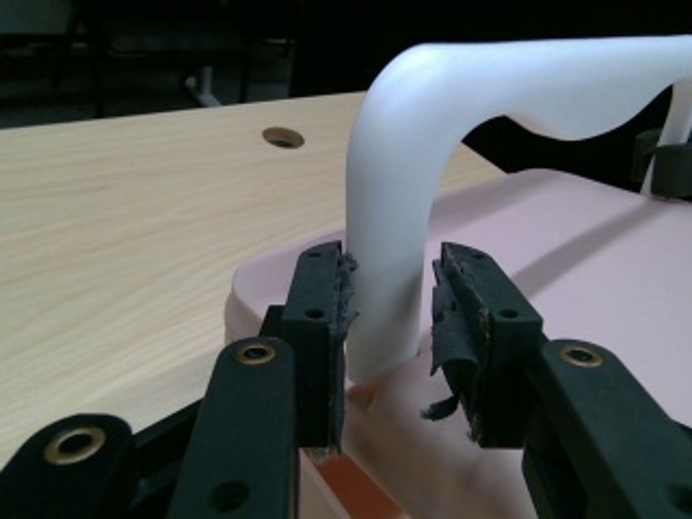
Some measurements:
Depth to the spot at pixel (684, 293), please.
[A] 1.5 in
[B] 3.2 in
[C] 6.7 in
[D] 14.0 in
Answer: C
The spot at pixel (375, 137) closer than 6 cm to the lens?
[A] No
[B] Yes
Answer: A
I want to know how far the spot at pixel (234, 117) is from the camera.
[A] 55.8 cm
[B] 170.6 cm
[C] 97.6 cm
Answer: A
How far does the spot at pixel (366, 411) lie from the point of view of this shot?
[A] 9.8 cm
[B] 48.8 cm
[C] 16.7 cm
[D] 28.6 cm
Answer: A
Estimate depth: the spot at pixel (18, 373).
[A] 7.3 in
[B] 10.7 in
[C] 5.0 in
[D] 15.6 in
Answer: B
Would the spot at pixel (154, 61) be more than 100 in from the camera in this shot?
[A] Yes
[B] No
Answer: B
